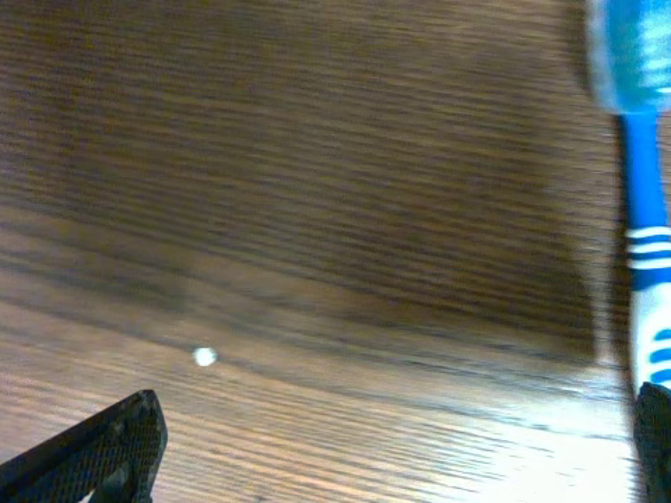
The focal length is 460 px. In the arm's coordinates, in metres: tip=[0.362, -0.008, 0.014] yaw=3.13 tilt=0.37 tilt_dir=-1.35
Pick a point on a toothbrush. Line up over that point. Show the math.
Toothbrush: at (656, 37)
Where the gripper would land: (391, 376)
Offset right in the image ~ 0.051 m
Offset up in the image ~ 0.075 m
Image right, in the arm's axes = (cos(yaw), sin(yaw)) = (cos(3.13), sin(3.13)) = (-1.000, 0.012)
Image up, in the arm's axes = (-sin(yaw), cos(yaw)) = (-0.012, -1.000)
Move = offset right * image right + offset up * image up = 0.051 * (-1.000, 0.012) + 0.075 * (-0.012, -1.000) = (-0.052, -0.074) m
Target = tip + move = (0.362, -0.008) + (-0.052, -0.074) = (0.310, -0.082) m
Distance to move = sqrt((-0.052)**2 + (-0.074)**2) = 0.090 m
Lined up already (within 0.02 m)? 0.090 >= 0.02, so no
